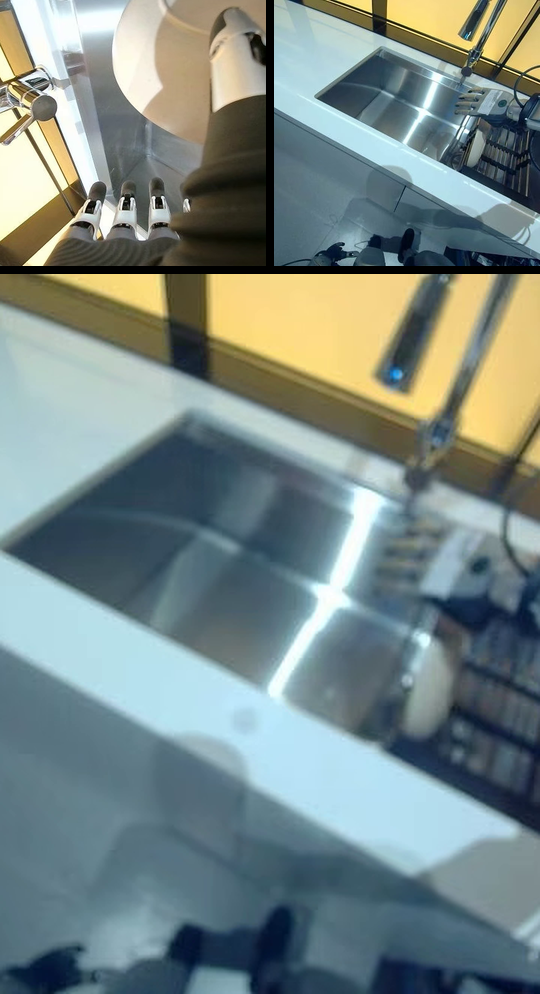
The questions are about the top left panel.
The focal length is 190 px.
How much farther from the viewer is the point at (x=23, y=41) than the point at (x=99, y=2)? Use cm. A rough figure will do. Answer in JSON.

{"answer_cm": 7}

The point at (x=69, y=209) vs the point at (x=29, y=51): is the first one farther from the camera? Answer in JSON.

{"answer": true}

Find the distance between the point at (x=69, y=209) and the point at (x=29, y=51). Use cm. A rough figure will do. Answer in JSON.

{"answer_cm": 50}

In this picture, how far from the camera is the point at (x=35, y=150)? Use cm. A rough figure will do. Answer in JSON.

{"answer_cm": 51}

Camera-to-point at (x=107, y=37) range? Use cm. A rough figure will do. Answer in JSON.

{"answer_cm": 32}

